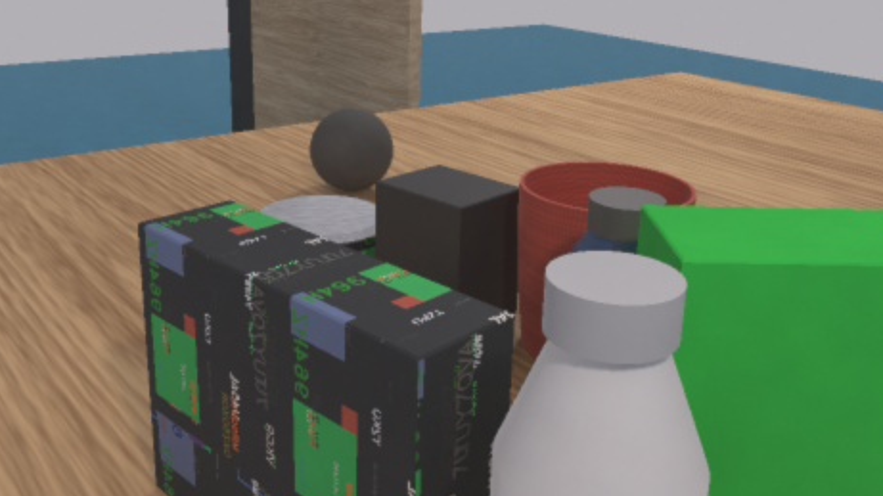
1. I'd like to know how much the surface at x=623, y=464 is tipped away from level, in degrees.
68
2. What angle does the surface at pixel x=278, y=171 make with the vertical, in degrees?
90
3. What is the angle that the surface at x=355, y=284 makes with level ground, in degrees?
0
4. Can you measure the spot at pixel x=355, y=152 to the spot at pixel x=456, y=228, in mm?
242
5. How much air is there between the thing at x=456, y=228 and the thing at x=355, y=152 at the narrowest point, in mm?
162
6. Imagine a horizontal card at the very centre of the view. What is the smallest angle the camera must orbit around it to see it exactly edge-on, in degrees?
21
